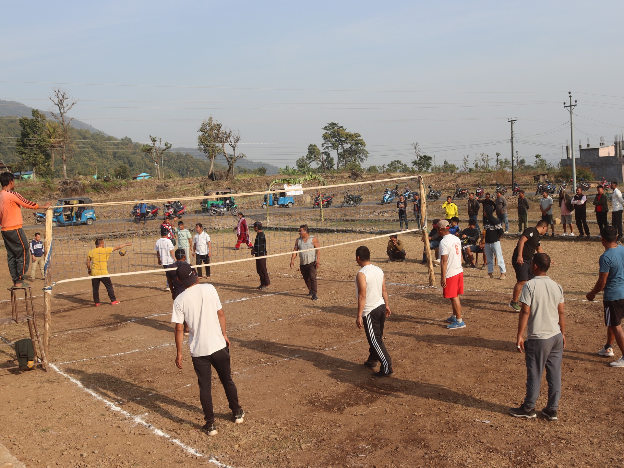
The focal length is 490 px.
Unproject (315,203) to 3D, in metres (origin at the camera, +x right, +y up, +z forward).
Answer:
(0.28, 2.38, 37.97)

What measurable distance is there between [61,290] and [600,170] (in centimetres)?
5811

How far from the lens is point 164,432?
5.40m

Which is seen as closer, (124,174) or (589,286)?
(589,286)

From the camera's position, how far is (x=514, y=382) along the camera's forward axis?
20.2 feet

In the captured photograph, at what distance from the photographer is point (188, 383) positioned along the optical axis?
268 inches

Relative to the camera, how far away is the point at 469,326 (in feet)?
28.1

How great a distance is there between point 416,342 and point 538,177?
47.8 metres

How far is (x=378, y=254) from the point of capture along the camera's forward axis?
16.9 meters

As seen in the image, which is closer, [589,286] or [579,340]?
[579,340]

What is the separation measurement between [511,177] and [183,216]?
3352 cm

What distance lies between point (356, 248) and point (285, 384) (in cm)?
1324

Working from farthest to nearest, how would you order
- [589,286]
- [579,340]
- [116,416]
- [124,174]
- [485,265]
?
[124,174] → [485,265] → [589,286] → [579,340] → [116,416]

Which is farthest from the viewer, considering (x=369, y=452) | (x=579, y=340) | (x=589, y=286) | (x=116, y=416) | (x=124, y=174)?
(x=124, y=174)

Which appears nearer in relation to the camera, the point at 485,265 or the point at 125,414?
the point at 125,414

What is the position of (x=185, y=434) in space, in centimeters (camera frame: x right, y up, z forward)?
(-138, -219, 533)

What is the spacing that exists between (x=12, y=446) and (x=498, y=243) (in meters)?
10.4

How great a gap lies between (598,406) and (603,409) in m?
0.08

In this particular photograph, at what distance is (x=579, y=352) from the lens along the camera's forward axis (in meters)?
7.05

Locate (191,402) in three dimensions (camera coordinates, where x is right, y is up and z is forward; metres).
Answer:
(-1.53, -2.14, 6.18)

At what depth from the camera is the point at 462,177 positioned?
175ft

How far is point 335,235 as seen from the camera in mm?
24187

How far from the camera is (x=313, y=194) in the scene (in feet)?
160
